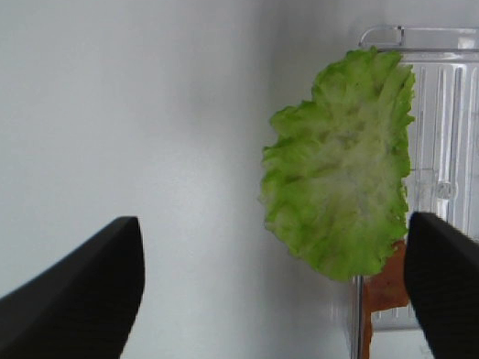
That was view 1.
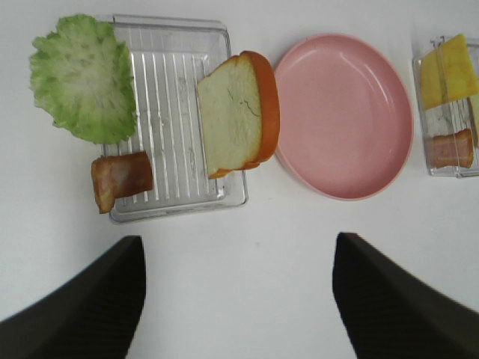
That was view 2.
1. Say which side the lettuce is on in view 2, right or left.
left
